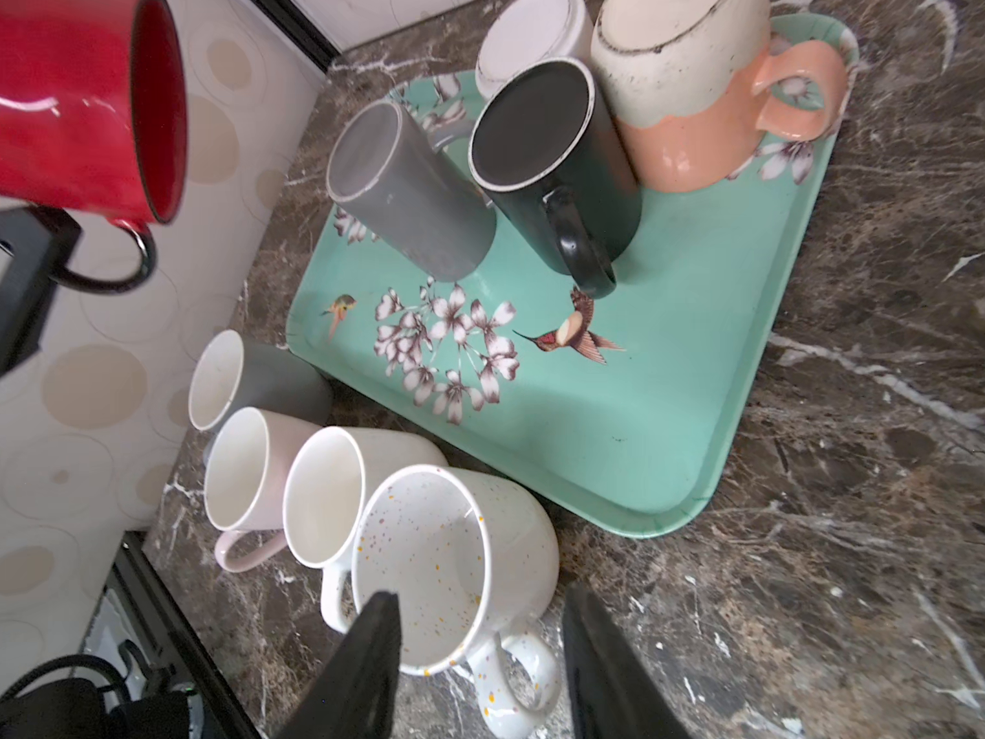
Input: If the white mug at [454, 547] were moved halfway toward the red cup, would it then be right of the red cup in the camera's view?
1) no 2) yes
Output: 2) yes
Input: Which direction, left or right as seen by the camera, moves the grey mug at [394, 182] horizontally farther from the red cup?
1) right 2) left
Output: 1) right
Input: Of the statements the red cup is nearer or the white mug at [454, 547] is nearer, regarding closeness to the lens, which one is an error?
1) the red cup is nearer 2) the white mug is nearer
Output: 2) the white mug is nearer
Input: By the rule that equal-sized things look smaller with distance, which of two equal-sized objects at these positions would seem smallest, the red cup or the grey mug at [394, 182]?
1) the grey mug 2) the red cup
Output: 1) the grey mug
